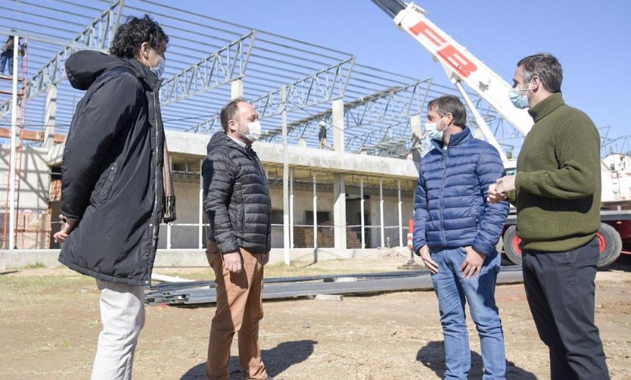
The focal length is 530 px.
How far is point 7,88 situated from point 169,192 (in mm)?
22982

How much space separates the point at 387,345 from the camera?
16.5 feet

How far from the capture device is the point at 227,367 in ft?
11.6

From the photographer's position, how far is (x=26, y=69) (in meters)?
18.9

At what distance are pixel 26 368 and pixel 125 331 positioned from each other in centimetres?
224

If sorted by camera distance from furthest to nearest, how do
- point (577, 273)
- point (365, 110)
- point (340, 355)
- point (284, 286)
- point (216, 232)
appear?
1. point (365, 110)
2. point (284, 286)
3. point (340, 355)
4. point (216, 232)
5. point (577, 273)

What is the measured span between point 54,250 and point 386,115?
18.6 metres

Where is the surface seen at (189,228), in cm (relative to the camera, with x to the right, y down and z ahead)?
(-499, 151, 2105)

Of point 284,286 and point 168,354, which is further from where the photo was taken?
point 284,286

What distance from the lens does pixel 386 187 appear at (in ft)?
90.3

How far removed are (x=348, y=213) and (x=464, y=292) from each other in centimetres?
2507

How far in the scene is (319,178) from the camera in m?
24.4

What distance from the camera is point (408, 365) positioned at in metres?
4.25

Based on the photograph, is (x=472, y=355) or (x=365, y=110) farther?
(x=365, y=110)

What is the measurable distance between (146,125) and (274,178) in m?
20.7

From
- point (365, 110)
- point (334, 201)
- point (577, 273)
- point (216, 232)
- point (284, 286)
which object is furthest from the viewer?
point (365, 110)

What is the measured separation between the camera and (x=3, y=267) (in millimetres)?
14844

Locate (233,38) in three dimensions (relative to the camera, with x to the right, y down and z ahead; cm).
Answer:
(-310, -570, 2005)

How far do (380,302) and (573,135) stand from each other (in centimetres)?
617

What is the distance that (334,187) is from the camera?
2303 cm

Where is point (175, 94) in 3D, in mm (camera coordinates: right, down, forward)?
(-6286, -4287, 23781)

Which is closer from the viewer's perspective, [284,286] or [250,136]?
[250,136]

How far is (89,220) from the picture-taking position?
8.28 ft
